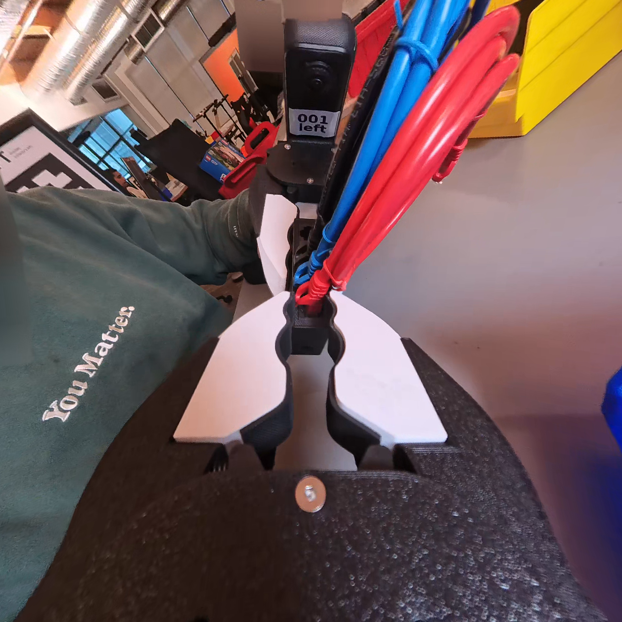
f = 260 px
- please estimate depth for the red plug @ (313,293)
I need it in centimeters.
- 13 cm
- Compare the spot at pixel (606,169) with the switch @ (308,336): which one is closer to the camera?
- the switch @ (308,336)
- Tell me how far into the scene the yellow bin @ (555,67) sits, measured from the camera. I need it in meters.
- 0.25 m
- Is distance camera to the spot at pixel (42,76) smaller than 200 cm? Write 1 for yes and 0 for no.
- 0
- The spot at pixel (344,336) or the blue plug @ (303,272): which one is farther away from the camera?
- the blue plug @ (303,272)
